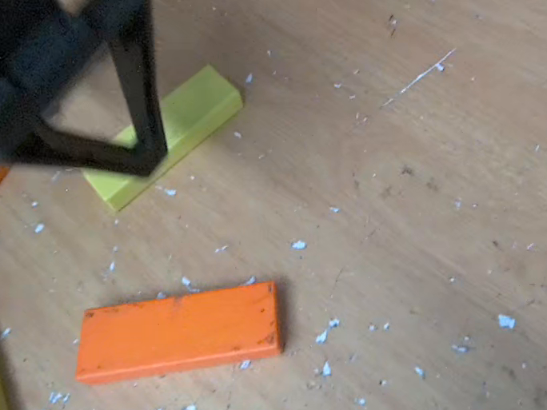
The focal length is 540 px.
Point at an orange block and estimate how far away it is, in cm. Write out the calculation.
Position in the image: (178, 332)
Edge pixels: (79, 350), (280, 317)
Span in pixels = sqrt((280 - 79)^2 + (350 - 317)^2) = 204 px
Actual span: about 9.1 cm
Distance = focal length * actual span / span in pixels = 540 * 9.1 / 204 = 24.1 cm
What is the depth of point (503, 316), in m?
0.244
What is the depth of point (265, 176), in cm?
28.9
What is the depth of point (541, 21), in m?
0.330
